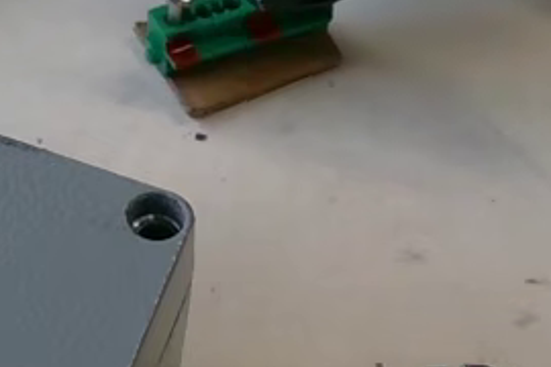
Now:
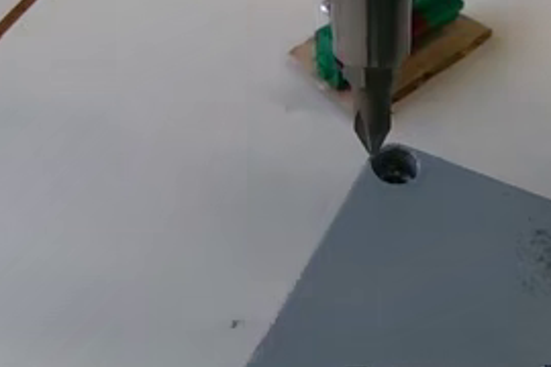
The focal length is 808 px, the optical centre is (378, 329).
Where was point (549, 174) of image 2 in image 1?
[67, 85]
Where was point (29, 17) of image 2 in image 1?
out of view
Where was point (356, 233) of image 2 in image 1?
out of view
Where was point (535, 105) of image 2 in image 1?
[58, 7]
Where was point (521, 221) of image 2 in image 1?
out of view
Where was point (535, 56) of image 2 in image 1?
out of view
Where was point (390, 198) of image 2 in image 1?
out of view
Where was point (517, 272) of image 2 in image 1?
out of view
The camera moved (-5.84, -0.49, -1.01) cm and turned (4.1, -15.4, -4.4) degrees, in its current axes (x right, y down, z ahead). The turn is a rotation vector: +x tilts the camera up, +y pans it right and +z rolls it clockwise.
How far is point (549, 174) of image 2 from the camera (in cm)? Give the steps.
In image 1: (67, 85)
Lens distortion: small
Corrected for the turn = (67, 85) rotated by (-4.1, 15.4, 4.4) degrees = (317, 146)
Parallax in x = 317 - 549 = -232 px
Pixels from centre = 317 - 378 = -61 px
Depth = (focal length * move right - pixels from centre * move ahead) / parallax = (808 * (-5.84) - (-61) * (-1.01)) / (-232) = (-4718.72 - 61.61) / (-232) = -4780.33 / (-232) = 20.6 cm
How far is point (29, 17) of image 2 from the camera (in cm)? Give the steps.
In image 1: out of view, so can't triangulate
Estimated depth: about 22.1 cm
